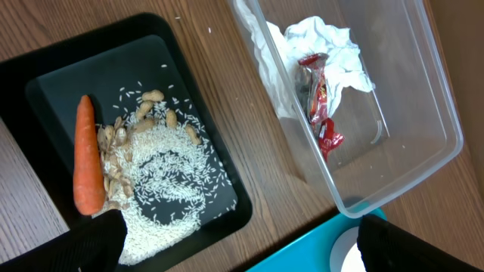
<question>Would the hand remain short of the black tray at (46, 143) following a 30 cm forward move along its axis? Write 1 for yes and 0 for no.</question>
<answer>0</answer>
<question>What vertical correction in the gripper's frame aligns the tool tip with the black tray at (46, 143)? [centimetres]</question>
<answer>Down: 5.7 cm.</answer>
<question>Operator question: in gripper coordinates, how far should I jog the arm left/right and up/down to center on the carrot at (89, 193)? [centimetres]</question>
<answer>Left: 16.9 cm, down: 10.3 cm.</answer>
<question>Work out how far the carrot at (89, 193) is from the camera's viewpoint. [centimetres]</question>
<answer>26.9 cm.</answer>
